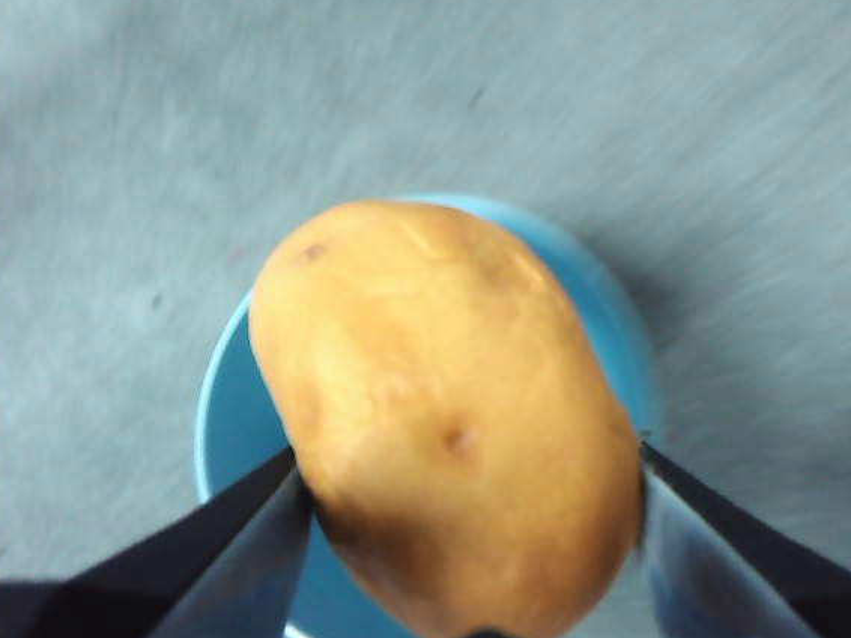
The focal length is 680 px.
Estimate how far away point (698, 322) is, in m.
0.213
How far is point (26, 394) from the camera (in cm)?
26.3
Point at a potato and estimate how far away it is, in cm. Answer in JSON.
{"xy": [462, 437], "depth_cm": 9.7}
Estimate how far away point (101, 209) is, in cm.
27.7
